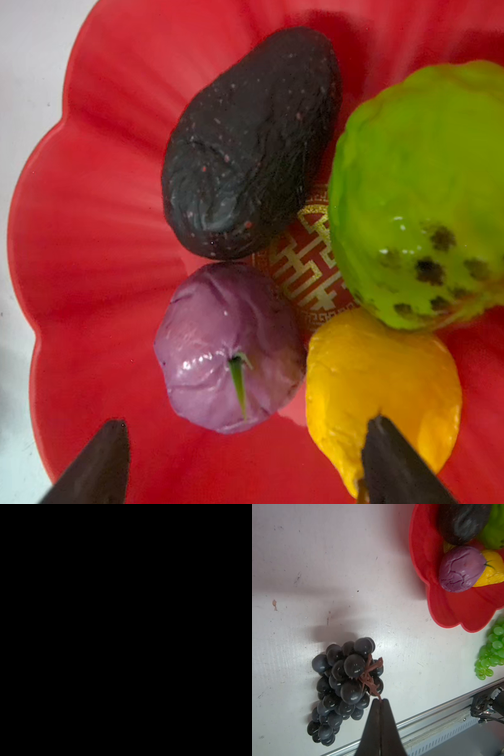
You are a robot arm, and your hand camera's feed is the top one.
(1) How far is the blackish avocado at (248, 157) from the small purple ball at (228, 348), in inches?
Solution: 2.4 inches
(2) Compute the real length of the blackish avocado at (248, 157). Answer in inches.
Solution: 3.4 inches
(3) Width of the small purple ball at (228, 348) please. Answer in inches.
Solution: 2.1 inches
(4) How wide must the gripper open to fit around the blackish avocado at (248, 157), in inches?
Solution: 2.1 inches
(5) Does the lime-green lumpy fruit at (467, 195) or the blackish avocado at (248, 157) sit farther from the camera?
Solution: the blackish avocado
